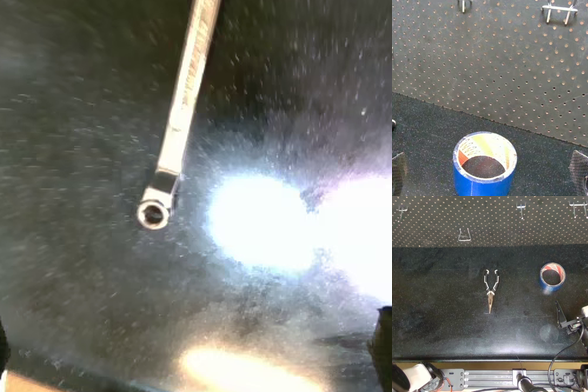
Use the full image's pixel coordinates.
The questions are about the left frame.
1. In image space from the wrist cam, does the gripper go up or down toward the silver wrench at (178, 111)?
up
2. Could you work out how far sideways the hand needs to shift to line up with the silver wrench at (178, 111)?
1.0 cm left
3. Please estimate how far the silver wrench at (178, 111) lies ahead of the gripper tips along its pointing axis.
14.1 cm
